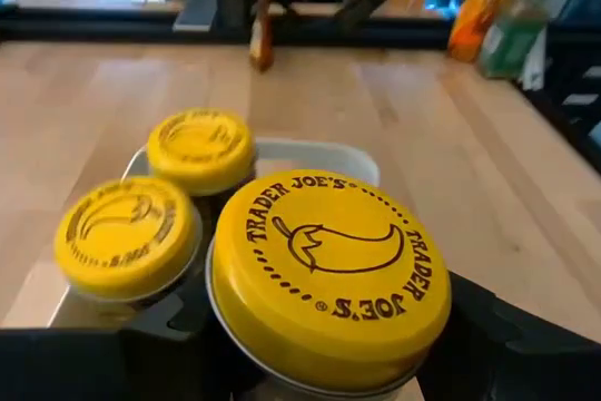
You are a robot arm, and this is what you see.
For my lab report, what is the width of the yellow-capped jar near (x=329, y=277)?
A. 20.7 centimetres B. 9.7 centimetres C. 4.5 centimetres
C.
